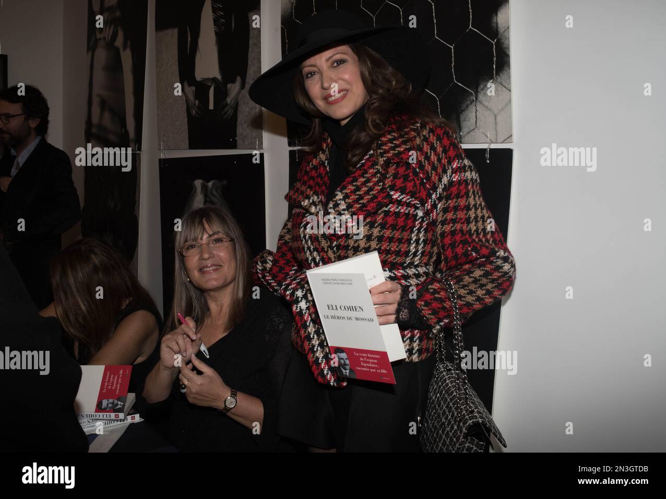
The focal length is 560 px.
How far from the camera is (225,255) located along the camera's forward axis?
6.87 feet

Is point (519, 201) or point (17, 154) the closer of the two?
point (519, 201)

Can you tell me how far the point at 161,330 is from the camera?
2446 mm

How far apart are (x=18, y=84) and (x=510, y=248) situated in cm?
332

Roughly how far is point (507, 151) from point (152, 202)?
2052 mm

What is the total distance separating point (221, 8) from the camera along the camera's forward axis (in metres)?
2.74

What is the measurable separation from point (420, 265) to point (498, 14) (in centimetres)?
107

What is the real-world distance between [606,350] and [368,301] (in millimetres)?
1066

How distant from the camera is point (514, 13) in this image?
6.53 ft

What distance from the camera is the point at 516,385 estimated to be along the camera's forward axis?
6.64 ft

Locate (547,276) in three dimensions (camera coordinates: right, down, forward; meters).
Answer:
(0.75, 0.09, 1.96)

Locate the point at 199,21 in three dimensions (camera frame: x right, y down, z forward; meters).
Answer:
(-0.68, -1.17, 2.84)

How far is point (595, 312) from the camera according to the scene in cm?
189

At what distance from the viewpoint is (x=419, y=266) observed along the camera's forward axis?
1.54 meters

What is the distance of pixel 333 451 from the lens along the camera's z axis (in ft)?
5.22

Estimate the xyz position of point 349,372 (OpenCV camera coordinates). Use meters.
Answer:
(0.04, 0.31, 1.41)

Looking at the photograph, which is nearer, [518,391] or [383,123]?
[383,123]

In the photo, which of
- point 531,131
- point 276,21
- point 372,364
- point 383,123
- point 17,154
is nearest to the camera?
point 372,364

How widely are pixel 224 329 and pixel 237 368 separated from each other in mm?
195

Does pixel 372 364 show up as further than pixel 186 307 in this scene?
No

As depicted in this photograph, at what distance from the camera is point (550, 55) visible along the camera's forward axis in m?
1.93

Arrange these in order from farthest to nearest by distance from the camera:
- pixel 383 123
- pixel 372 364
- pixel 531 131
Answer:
pixel 531 131, pixel 383 123, pixel 372 364

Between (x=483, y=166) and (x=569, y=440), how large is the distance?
39.7 inches
